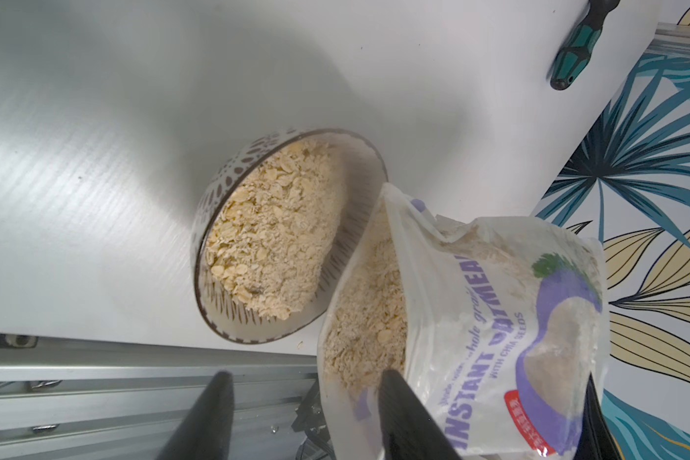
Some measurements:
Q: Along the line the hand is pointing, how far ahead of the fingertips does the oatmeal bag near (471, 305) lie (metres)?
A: 0.040 metres
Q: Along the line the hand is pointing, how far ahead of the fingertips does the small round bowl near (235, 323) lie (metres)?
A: 0.059 metres
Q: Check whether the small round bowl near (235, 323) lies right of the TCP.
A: no
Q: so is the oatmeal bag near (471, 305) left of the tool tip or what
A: no
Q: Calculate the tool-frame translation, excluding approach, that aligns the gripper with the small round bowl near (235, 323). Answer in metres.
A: left by 0.035 metres, then down by 0.041 metres
